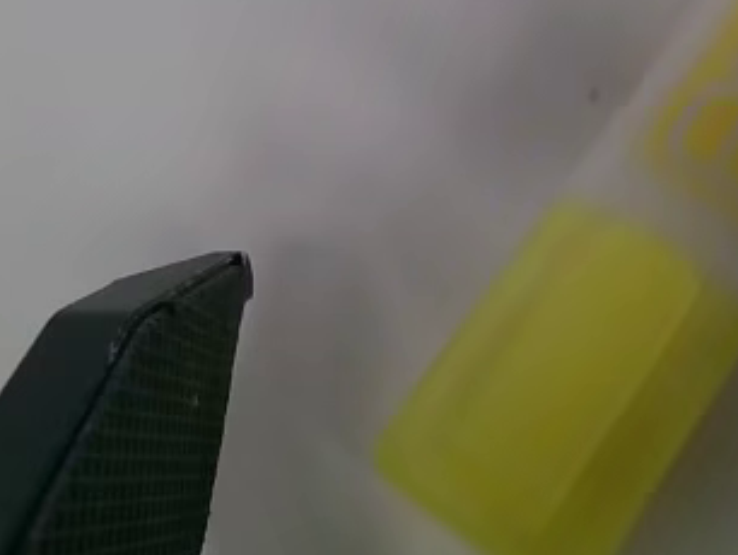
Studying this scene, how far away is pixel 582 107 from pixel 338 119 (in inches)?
1.18

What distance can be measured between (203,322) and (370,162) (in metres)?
0.036

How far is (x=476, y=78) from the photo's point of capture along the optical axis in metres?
0.117

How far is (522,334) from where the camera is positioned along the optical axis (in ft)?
0.304

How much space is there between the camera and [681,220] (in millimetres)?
94

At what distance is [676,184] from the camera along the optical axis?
9.5cm

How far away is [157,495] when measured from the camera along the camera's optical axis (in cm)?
7.8

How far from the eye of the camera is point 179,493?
0.083 meters

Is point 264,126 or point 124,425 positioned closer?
point 124,425

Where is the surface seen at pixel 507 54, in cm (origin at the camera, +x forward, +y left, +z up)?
(11.7, -1.7, 2.8)

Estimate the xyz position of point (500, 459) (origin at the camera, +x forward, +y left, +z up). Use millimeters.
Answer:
(89, -12, -17)

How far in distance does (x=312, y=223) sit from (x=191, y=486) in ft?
0.130

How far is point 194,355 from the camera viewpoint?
0.088 metres

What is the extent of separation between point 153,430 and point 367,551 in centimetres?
3.3

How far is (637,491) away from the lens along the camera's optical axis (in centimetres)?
9.0

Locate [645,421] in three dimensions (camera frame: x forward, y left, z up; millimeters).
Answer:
(89, -26, -14)

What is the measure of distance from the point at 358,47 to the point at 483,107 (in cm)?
1.8

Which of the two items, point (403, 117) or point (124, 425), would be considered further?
point (403, 117)

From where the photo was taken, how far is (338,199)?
4.59 inches

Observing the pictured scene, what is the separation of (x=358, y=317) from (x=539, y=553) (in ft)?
0.116

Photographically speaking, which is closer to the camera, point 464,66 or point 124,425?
point 124,425
